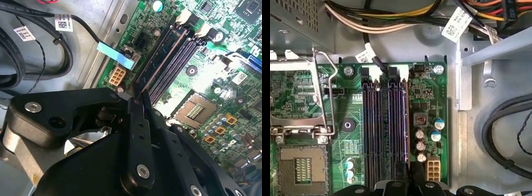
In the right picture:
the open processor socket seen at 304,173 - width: 4.0 centimeters
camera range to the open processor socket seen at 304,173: 18.3 centimeters
